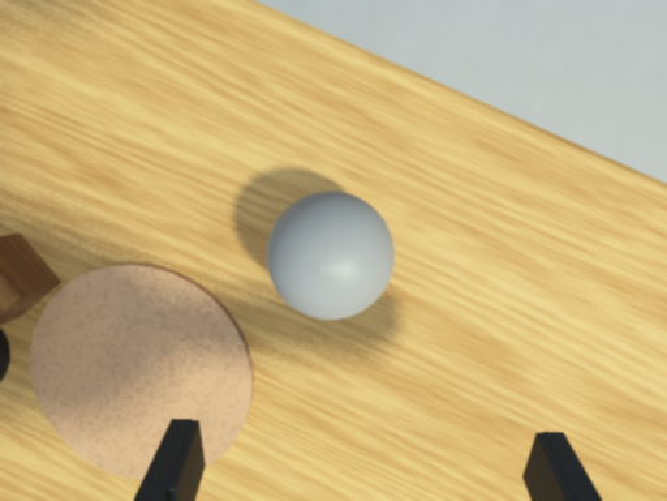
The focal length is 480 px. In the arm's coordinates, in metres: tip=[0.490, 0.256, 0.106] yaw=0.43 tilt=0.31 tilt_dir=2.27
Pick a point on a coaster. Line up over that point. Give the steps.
Coaster: pixel (140, 365)
Spot straight below the gripper: (369, 349)
Error right in the image ≈ -0.092 m
Error up in the image ≈ -0.012 m
Image right, in the arm's axes = (cos(yaw), sin(yaw)) = (cos(0.43), sin(0.43)) = (0.909, 0.417)
Image up, in the arm's axes = (-sin(yaw), cos(yaw)) = (-0.417, 0.909)
Move = error right × image right + error up × image up = -0.092 × (0.909, 0.417) + (-0.012) × (-0.417, 0.909) = (-0.079, -0.049) m
Target = tip + move = (0.490, 0.256) + (-0.079, -0.049) = (0.411, 0.207) m
Distance to move = √((-0.079)² + (-0.049)²) = 0.093 m
Lined up before moving (within 0.02 m)? 0.093 ≥ 0.02, so no
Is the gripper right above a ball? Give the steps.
Ball: pixel (330, 255)
Spot straight below the gripper: (369, 349)
Error right in the image ≈ -0.012 m
Error up in the image ≈ 0.045 m
Image right, in the arm's axes = (cos(yaw), sin(yaw)) = (cos(0.43), sin(0.43)) = (0.909, 0.417)
Image up, in the arm's axes = (-sin(yaw), cos(yaw)) = (-0.417, 0.909)
Move = error right × image right + error up × image up = -0.012 × (0.909, 0.417) + 0.045 × (-0.417, 0.909) = (-0.030, 0.036) m
Target = tip + move = (0.490, 0.256) + (-0.030, 0.036) = (0.460, 0.292) m
Distance to move = √((-0.030)² + 0.036²) = 0.047 m
Lined up (within 0.02 m)? 0.047 ≥ 0.02, so no
